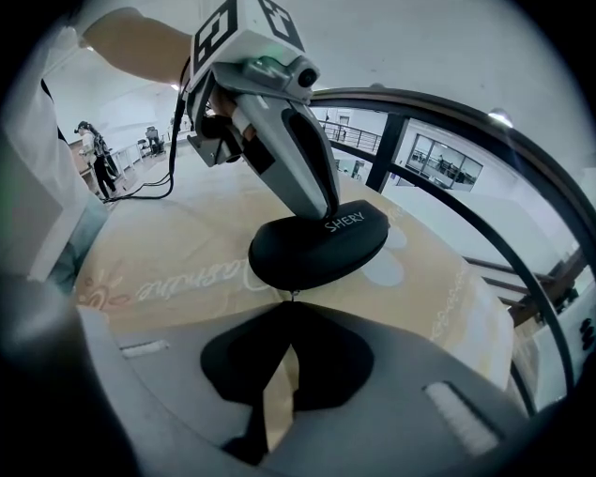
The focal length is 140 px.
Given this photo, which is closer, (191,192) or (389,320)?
(389,320)

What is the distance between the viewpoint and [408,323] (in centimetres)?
10.5

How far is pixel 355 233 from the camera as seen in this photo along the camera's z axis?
0.112 meters

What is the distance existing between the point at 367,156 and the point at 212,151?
0.512 metres

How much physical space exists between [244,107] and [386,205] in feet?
0.983

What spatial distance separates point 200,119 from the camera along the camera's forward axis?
72mm

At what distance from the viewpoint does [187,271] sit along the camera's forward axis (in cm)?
12.2

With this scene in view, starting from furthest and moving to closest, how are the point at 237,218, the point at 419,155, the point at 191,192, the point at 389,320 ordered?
the point at 419,155 → the point at 191,192 → the point at 237,218 → the point at 389,320

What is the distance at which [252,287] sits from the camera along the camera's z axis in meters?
0.122

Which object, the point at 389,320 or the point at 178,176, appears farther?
the point at 178,176

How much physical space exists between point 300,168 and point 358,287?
0.120 metres

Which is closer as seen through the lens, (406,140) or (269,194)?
(269,194)

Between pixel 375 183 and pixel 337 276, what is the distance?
18.47 inches

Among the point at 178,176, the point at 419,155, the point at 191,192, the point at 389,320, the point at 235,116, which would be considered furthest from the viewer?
the point at 419,155

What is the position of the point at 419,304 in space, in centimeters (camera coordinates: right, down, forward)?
(13.0, 7.2, 11.9)

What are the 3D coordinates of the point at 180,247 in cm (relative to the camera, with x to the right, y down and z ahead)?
(-14.1, 1.2, 14.1)

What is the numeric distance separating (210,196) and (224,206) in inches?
1.98

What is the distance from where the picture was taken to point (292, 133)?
0.284 ft

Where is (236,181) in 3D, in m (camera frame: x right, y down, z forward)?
(-0.132, -0.122, 0.278)

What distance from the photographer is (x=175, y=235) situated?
0.153 meters

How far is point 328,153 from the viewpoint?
12.0cm

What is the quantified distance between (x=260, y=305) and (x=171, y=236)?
0.154 meters

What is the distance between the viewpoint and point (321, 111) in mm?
3977
